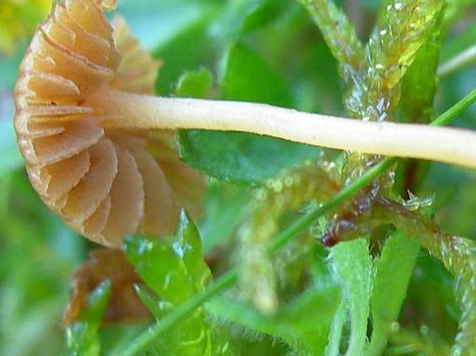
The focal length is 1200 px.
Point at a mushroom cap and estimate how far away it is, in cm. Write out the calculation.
Position in the image: (77, 130)
Edge pixels: (55, 3), (132, 232)
Span in pixels = sqrt((132 - 55)^2 + (232 - 3)^2) = 242 px
Real span ≈ 1.1 cm
Distance from the camera = focal length * real span / span in pixels = 1200 * 1.1 / 242 = 5.5 cm
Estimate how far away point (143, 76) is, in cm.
5.6
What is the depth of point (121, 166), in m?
0.054
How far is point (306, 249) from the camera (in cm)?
5.1
